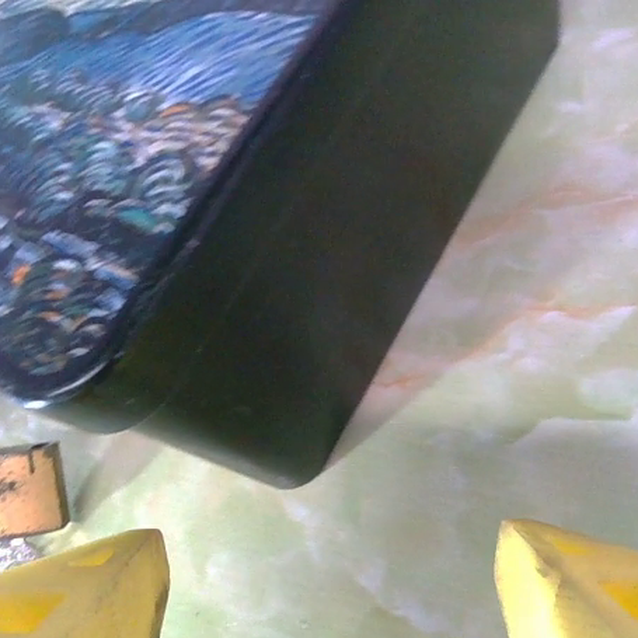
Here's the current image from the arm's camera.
fingertip plane to the padlock at column 6, row 491: 6 cm
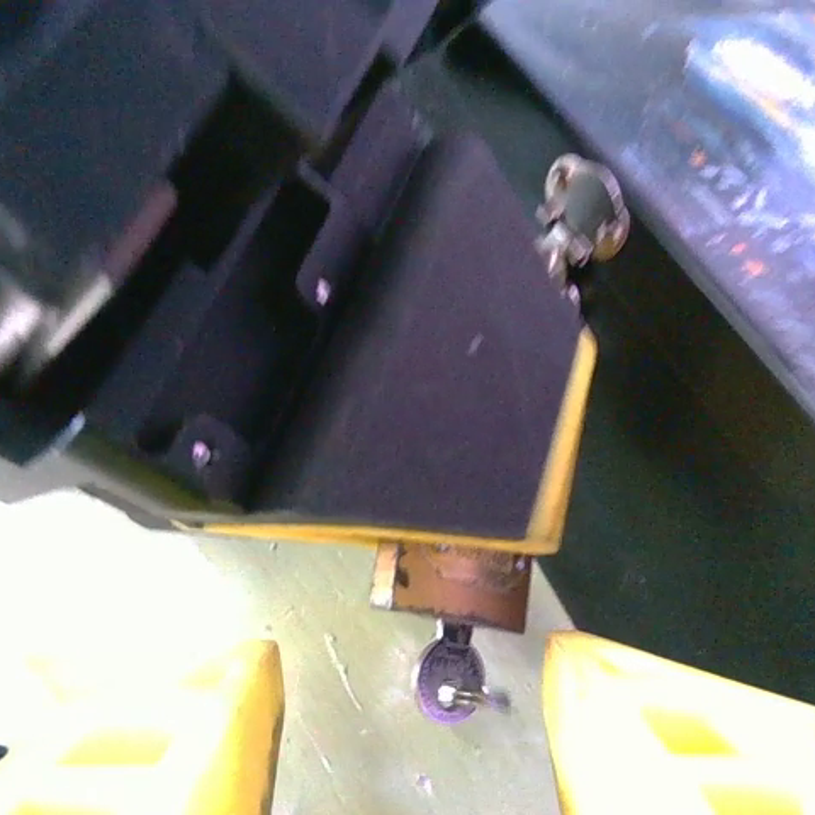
fingertip plane to the padlock at column 450, row 583: 2 cm
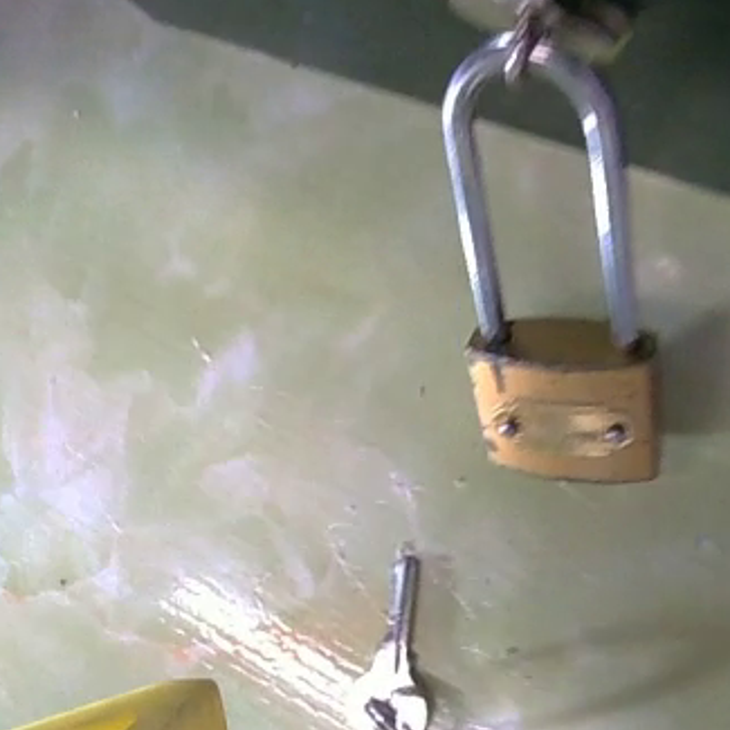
fingertip plane to the tiny key at column 400, row 661: 6 cm
